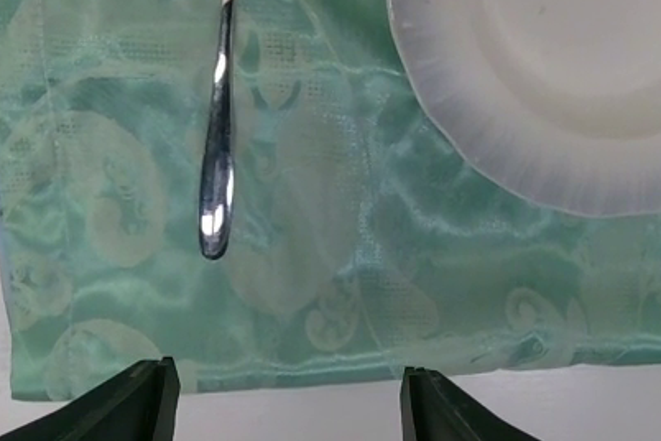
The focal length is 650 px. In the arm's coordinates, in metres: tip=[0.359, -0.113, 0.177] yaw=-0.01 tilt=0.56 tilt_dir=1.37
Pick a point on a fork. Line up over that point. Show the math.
Fork: at (217, 181)
Where the gripper would land: (259, 229)
Gap right in the picture ≈ -0.018 m
Gap up in the picture ≈ 0.022 m
Picture right, in the arm's axes = (cos(yaw), sin(yaw)) = (cos(-0.01), sin(-0.01)) = (1.000, -0.010)
Picture up, in the arm's axes = (-sin(yaw), cos(yaw)) = (0.010, 1.000)
Move = gap right × picture right + gap up × picture up = -0.018 × (1.000, -0.010) + 0.022 × (0.010, 1.000) = (-0.018, 0.022) m
New position = tip + move = (0.359, -0.113) + (-0.018, 0.022) = (0.341, -0.091) m
Length of the move = √((-0.018)² + 0.022²) = 0.028 m
Already lined up (within 0.02 m)? 0.028 ≥ 0.02, so no
